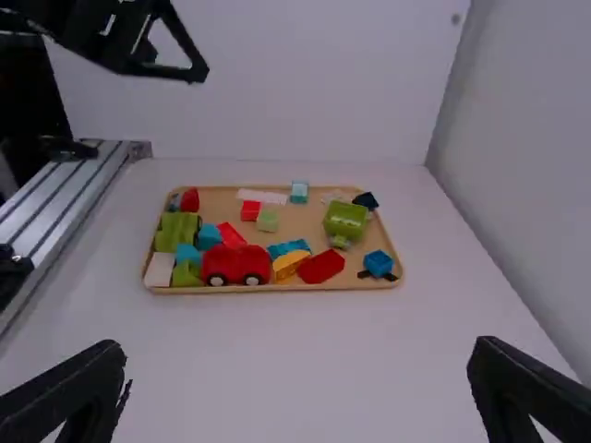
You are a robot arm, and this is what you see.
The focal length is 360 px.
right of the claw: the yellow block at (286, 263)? nope
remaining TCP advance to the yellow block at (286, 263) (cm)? 36.0 centimeters
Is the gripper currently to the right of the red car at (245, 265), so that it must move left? yep
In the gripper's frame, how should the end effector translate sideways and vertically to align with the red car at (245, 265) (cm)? left 7.3 centimeters, down 19.3 centimeters
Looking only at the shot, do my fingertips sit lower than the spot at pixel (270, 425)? nope
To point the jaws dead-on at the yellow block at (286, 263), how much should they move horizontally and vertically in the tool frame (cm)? left 1.6 centimeters, down 19.4 centimeters
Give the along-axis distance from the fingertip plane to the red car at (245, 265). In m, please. 0.354 meters
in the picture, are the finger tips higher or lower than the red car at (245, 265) lower
